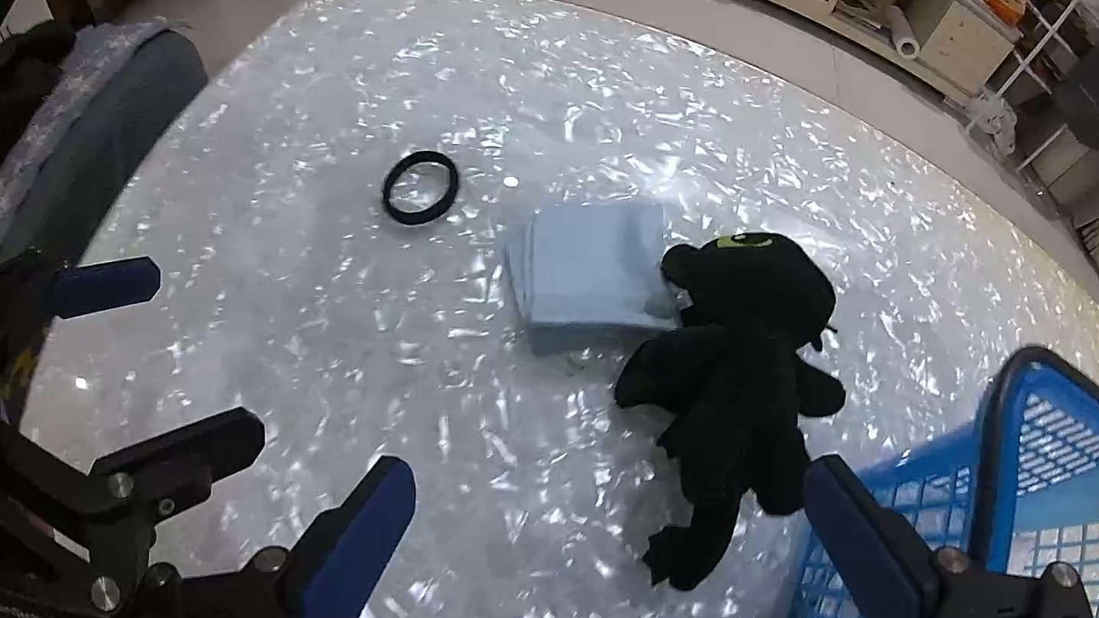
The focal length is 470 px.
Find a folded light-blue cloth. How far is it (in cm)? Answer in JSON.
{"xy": [595, 274], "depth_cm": 23.2}
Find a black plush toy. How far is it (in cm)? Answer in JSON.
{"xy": [737, 362], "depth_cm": 17.6}
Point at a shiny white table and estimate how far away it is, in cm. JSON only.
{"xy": [469, 109], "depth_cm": 27.0}
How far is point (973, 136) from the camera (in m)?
1.18
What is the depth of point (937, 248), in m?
0.30
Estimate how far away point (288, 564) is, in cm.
6.0
